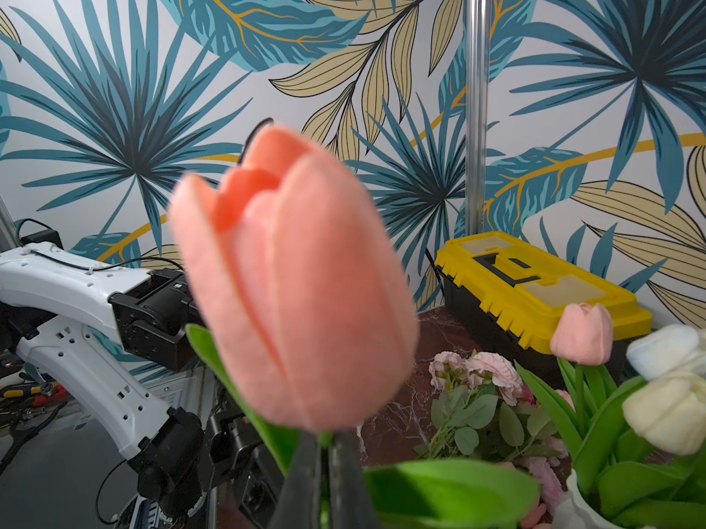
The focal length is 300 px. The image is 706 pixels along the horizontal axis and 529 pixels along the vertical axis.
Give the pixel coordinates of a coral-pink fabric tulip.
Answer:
(296,284)

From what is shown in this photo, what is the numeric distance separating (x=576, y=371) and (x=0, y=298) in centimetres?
57.9

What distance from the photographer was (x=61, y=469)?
504mm

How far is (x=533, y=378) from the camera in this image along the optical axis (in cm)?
26.9

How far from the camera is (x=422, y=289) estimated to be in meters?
0.892

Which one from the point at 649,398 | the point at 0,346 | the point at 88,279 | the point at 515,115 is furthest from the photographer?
the point at 515,115

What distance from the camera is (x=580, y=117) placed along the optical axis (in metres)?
0.573

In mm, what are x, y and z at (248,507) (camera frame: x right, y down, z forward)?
(-69, 147, 189)

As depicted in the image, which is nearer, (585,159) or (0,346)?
(0,346)

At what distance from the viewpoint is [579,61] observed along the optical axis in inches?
21.76

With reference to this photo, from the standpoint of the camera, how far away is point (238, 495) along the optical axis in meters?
0.198

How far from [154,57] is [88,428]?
70.7cm

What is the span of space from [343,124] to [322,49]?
13.8 cm

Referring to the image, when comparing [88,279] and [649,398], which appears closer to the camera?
[649,398]

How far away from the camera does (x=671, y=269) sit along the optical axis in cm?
51.4

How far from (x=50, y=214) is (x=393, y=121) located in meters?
0.728

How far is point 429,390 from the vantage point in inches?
23.67

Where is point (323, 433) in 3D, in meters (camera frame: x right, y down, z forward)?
(-0.008, 0.042, 0.080)
